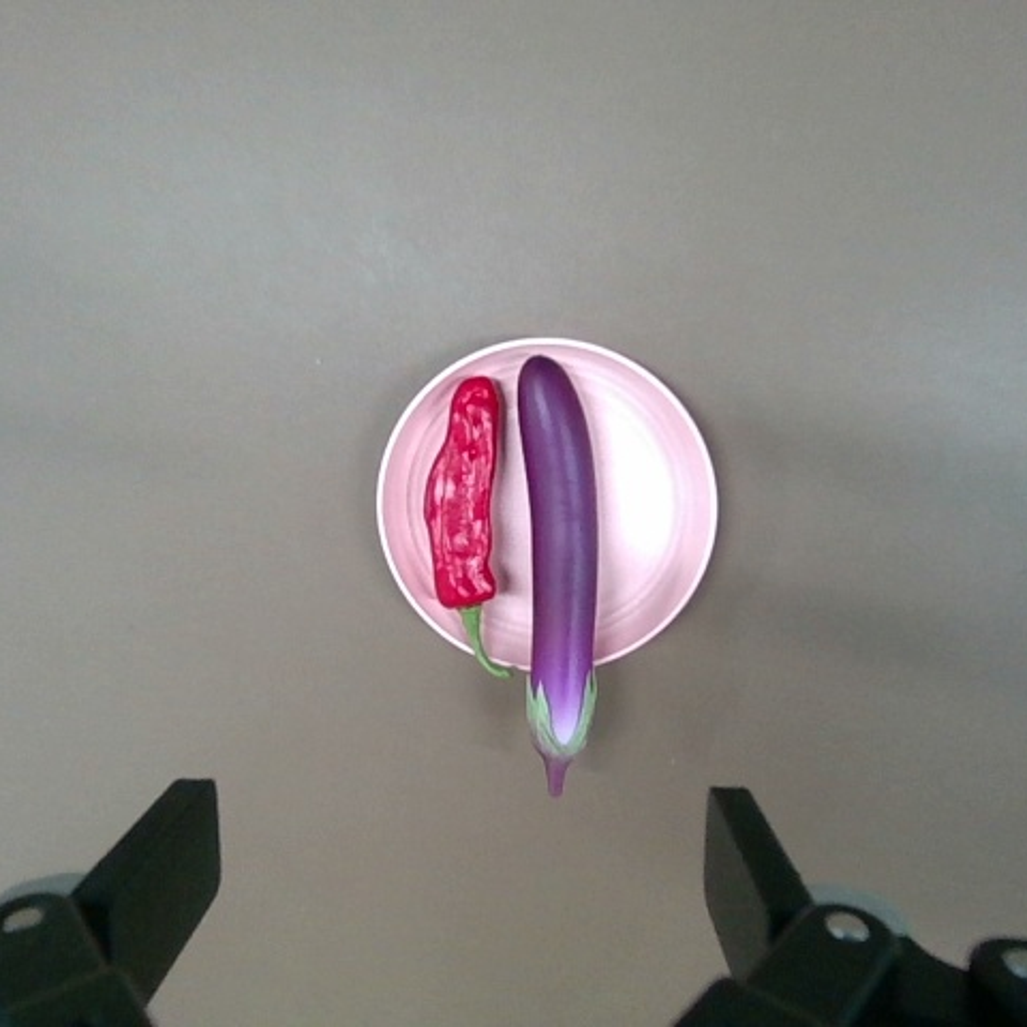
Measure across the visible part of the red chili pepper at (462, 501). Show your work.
Real size: about 14.6 cm
Edges: (459, 386), (467, 634)
Apparent size = sqrt((467 - 459)^2 + (634 - 386)^2) = 248 px
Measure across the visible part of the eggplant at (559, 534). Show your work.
Real size: about 22.8 cm
Edges: (555, 362), (566, 766)
Apparent size = sqrt((566 - 555)^2 + (766 - 362)^2) = 404 px
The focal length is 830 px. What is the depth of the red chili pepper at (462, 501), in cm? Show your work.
Depth = focal length * real size / apparent size = 830 * 14.6 / 248 = 48.9 cm
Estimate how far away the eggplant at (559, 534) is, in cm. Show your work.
Depth = focal length * real size / apparent size = 830 * 22.8 / 404 = 46.8 cm
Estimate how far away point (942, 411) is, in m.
0.474
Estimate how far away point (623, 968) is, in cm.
57.1
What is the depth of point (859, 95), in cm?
44.5
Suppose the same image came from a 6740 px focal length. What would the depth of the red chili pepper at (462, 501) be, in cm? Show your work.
Depth = focal length * real size / apparent size = 6740 * 14.6 / 248 = 396.8 cm
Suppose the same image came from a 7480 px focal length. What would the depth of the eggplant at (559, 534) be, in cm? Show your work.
Depth = focal length * real size / apparent size = 7480 * 22.8 / 404 = 422.1 cm
